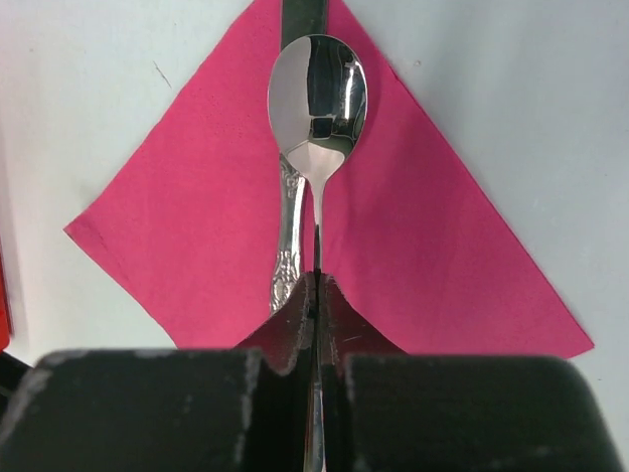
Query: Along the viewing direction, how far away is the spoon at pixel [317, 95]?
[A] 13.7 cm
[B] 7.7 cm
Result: A
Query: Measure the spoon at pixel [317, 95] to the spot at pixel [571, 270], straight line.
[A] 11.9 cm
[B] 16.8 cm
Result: A
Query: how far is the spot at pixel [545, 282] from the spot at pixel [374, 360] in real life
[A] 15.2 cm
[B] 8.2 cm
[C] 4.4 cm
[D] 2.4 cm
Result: A
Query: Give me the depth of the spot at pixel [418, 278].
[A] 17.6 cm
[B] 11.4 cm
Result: A
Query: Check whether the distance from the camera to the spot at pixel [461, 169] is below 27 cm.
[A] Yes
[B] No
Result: A
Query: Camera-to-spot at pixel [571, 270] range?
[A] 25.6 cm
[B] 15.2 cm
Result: B
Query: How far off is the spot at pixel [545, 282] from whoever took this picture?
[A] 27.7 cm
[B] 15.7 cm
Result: B
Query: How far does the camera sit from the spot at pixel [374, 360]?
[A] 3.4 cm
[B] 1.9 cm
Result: A
